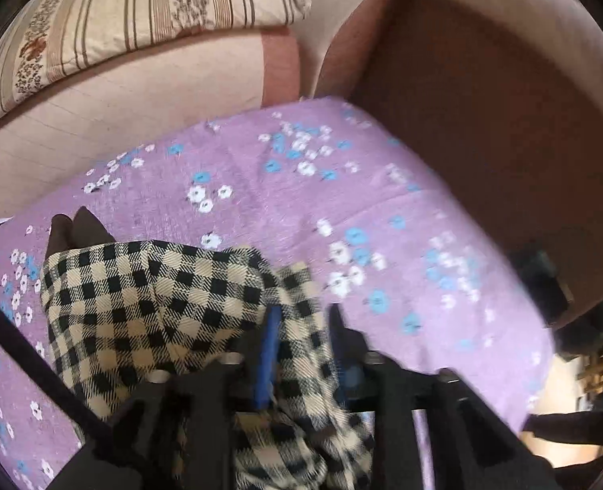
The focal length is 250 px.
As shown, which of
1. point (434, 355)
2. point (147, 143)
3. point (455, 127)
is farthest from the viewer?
point (455, 127)

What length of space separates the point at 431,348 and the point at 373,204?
21.5cm

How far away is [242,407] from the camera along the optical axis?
0.224ft

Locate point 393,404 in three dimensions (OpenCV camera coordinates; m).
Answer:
(0.026, 0.046, 0.057)

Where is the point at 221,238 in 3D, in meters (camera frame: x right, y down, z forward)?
(-0.090, -0.007, 0.267)

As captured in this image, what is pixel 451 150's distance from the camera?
0.42 m

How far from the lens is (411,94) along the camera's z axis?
0.44 metres

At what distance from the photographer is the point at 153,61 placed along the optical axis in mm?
268

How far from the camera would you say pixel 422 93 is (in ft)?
1.37

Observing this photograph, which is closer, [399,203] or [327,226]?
[327,226]

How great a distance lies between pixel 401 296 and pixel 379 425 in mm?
249

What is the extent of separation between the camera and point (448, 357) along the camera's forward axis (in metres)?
0.24

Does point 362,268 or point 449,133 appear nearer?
point 362,268

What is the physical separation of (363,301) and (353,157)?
0.25 m

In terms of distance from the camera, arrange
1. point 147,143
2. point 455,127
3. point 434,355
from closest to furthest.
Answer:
point 434,355, point 147,143, point 455,127

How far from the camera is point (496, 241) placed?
1.281 ft

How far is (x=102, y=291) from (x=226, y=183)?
211mm

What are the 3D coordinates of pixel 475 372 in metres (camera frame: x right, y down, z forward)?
(0.233, 0.170, 0.236)

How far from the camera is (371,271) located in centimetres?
28.7

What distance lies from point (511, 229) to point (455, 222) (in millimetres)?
147

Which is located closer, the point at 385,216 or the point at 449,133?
the point at 385,216

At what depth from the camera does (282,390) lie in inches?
6.20

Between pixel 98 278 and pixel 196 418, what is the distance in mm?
171
